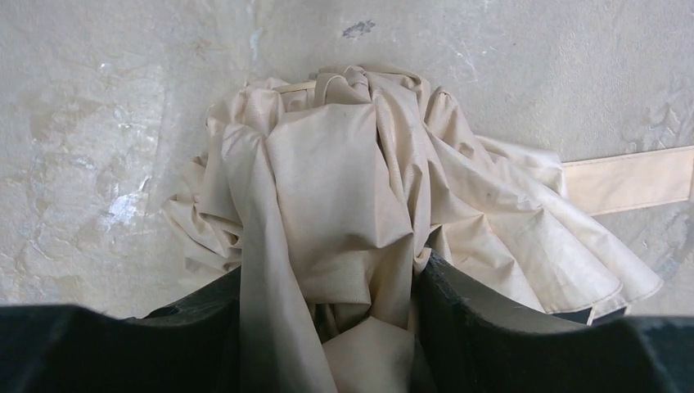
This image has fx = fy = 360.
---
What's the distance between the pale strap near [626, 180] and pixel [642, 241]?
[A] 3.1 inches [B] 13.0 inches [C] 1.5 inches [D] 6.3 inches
C
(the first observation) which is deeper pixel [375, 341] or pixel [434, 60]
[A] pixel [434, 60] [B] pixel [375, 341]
A
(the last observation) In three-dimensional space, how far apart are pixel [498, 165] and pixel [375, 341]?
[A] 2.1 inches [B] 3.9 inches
B
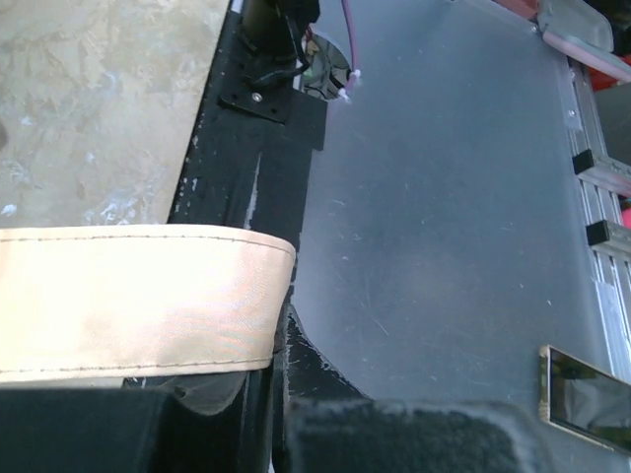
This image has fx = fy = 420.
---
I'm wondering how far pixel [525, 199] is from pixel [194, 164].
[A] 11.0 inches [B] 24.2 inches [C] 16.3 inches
C
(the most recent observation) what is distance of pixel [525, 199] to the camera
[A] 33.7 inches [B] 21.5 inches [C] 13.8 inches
B
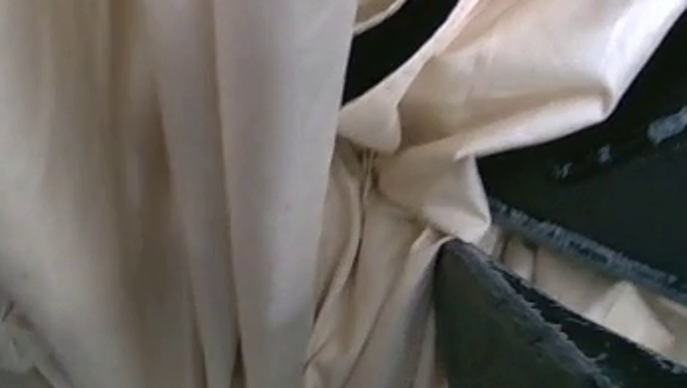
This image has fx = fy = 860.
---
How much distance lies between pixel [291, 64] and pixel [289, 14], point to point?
0.3 inches.
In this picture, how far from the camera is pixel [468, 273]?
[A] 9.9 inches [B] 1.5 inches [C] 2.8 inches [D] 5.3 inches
D
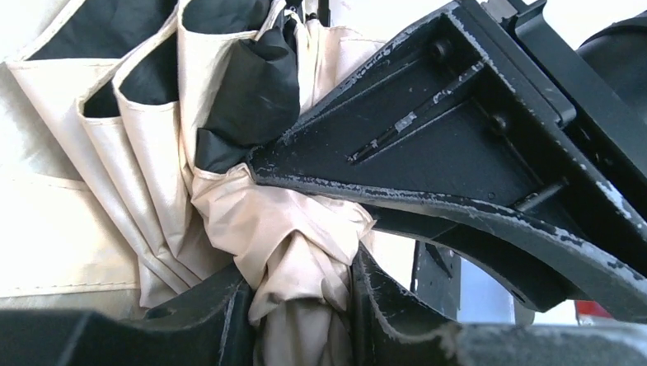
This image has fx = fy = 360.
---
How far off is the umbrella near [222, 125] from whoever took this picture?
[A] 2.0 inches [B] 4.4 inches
B
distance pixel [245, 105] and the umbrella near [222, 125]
0.4 inches.
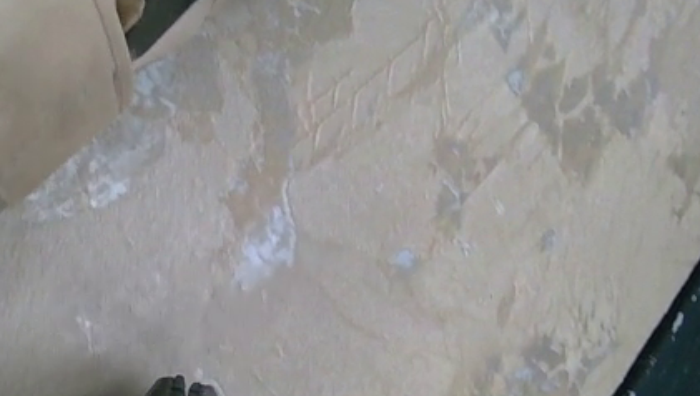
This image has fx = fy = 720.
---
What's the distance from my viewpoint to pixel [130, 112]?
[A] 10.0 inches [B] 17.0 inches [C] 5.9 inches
C
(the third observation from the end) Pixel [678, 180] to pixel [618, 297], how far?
0.9 inches.
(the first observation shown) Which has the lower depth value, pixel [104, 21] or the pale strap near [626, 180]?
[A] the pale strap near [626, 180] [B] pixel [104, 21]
B
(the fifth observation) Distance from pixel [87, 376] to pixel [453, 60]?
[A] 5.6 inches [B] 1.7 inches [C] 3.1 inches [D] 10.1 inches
A
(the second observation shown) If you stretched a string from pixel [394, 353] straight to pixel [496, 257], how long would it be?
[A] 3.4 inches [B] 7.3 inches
B
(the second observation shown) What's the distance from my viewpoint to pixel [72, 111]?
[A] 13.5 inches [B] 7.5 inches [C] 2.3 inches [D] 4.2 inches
A
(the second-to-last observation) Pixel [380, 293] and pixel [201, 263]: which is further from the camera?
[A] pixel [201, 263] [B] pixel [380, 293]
A
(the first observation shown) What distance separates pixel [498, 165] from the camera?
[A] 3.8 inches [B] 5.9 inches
B
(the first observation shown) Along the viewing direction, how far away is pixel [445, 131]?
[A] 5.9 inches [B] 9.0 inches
A
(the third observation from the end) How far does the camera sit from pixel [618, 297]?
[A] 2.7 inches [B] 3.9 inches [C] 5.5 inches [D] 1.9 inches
C
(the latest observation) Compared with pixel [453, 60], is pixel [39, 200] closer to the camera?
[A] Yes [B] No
A
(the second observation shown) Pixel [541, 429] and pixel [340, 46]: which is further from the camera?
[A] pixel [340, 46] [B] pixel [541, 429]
A
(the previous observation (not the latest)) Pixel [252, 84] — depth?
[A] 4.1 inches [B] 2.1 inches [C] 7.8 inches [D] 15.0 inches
A
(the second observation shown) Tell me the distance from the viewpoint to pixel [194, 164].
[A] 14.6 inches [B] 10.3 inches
A
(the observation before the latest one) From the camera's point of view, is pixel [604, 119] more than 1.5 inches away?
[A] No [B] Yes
B
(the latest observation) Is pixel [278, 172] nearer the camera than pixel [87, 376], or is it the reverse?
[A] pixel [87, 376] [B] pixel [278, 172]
A
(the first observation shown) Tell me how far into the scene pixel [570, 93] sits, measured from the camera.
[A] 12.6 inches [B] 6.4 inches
B
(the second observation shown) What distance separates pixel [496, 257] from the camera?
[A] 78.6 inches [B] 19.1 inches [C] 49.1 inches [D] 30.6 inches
B
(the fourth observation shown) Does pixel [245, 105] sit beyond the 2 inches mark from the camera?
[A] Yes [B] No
A
